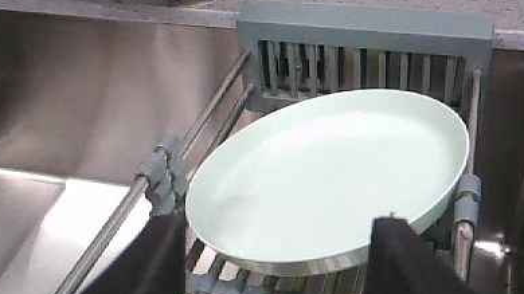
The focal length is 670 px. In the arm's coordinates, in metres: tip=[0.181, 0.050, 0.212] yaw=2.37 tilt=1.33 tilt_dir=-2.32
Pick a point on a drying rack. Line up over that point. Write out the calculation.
Drying rack: at (305, 51)
Going straight down, the gripper lands: below the image
Offset right in the image ≈ 0.012 m
Offset up in the image ≈ 0.374 m
Image right, in the arm's axes = (cos(yaw), sin(yaw)) = (cos(2.37), sin(2.37)) = (-0.717, 0.697)
Image up, in the arm's axes = (-sin(yaw), cos(yaw)) = (-0.697, -0.717)
Move = offset right × image right + offset up × image up = 0.012 × (-0.717, 0.697) + 0.374 × (-0.697, -0.717) = (-0.269, -0.260) m
New position = tip + move = (0.181, 0.050) + (-0.269, -0.260) = (-0.088, -0.210) m
Distance to move = √((-0.269)² + (-0.260)²) = 0.374 m
Lined up already (within 0.02 m)? 0.374 ≥ 0.02, so no
